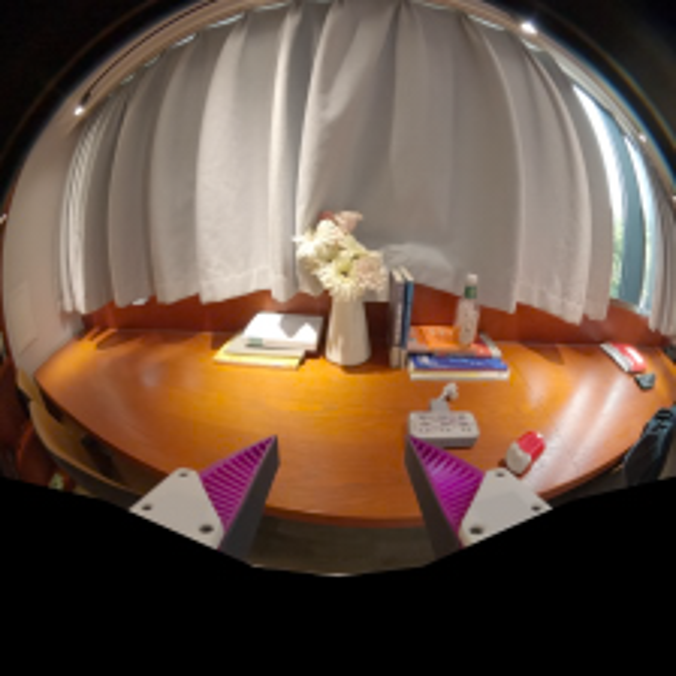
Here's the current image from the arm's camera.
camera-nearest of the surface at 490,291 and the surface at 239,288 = the surface at 490,291
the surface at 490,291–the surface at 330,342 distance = 0.48 metres
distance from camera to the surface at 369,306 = 0.80 metres
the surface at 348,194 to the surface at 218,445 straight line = 0.71 metres
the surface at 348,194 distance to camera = 0.67 metres
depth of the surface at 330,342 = 0.72 metres
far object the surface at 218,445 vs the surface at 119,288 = the surface at 119,288
